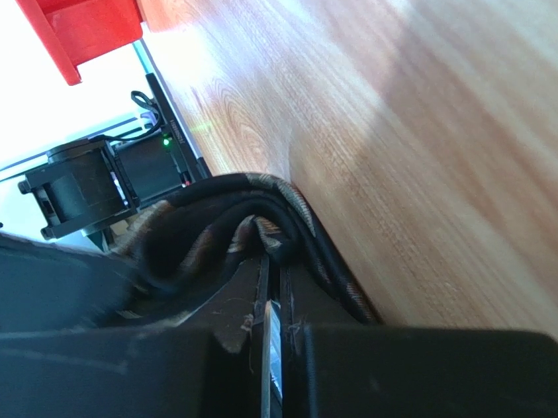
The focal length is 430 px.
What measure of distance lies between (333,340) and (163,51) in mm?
333

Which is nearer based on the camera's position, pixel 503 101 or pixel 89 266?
pixel 503 101

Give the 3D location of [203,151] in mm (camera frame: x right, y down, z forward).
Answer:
(-61, -47, 348)

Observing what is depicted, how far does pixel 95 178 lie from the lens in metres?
0.404

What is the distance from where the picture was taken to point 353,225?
3.94 inches

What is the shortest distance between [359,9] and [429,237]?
37 millimetres

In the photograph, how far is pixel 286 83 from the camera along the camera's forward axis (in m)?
0.102

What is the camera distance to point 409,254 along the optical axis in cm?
7.9

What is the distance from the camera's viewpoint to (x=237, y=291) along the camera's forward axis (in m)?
0.100

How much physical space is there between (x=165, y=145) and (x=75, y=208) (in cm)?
10.5

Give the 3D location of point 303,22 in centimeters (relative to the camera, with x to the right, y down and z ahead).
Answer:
(0.5, -3.5, 7.9)

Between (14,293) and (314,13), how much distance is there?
9.9cm

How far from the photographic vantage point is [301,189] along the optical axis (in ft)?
0.418

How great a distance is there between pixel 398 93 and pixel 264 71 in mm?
60

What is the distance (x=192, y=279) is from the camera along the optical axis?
0.127m

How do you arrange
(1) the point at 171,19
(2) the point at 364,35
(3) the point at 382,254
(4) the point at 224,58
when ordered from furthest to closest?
(1) the point at 171,19 → (4) the point at 224,58 → (3) the point at 382,254 → (2) the point at 364,35

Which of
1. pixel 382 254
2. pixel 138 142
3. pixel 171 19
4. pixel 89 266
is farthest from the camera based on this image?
pixel 138 142

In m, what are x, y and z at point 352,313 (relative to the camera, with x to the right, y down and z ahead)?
(0.020, 0.028, 0.115)

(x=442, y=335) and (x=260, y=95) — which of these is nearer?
(x=442, y=335)

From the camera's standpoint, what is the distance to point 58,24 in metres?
0.313

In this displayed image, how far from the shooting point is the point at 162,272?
0.124 meters

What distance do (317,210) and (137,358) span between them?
9.1 cm

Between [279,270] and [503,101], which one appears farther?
[279,270]
